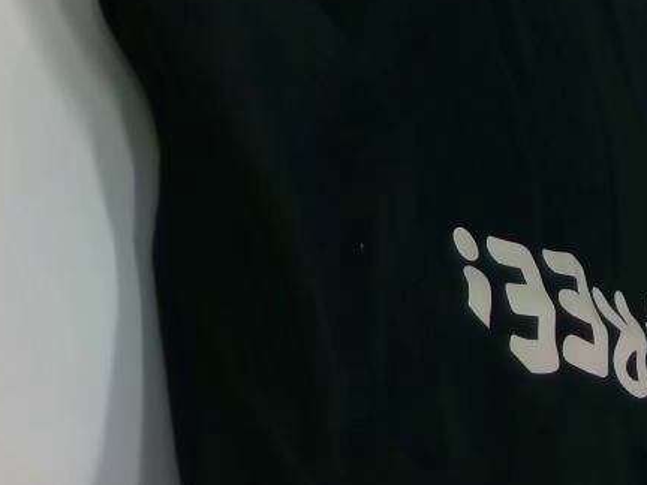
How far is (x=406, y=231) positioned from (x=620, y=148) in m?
0.212

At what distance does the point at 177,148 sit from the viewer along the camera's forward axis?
0.738ft

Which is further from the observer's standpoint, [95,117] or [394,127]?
[394,127]

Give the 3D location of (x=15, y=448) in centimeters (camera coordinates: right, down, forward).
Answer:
(-6.0, 4.0, 17.8)

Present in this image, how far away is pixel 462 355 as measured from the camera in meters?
0.289

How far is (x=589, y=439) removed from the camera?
331 millimetres

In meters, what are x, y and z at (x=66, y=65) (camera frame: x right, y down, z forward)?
(-0.062, -0.043, 0.225)

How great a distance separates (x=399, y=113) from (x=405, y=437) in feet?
0.390

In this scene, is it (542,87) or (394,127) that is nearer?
(394,127)

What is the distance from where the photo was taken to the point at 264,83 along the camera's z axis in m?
0.240

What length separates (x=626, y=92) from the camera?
495 mm

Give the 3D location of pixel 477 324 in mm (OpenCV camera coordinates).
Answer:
(51, 27, 304)

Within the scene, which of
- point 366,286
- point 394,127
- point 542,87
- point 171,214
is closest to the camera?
point 171,214

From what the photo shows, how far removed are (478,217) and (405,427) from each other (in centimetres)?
11.0

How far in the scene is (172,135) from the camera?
0.226 m

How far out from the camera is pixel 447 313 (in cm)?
29.3

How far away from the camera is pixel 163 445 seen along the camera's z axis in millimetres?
203

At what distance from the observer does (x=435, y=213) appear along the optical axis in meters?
0.315

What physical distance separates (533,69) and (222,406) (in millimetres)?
270

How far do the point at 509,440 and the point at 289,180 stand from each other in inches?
4.73

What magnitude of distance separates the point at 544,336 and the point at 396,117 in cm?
9.9

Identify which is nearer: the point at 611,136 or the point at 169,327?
the point at 169,327

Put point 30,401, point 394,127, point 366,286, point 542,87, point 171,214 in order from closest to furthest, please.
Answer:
point 30,401 → point 171,214 → point 366,286 → point 394,127 → point 542,87
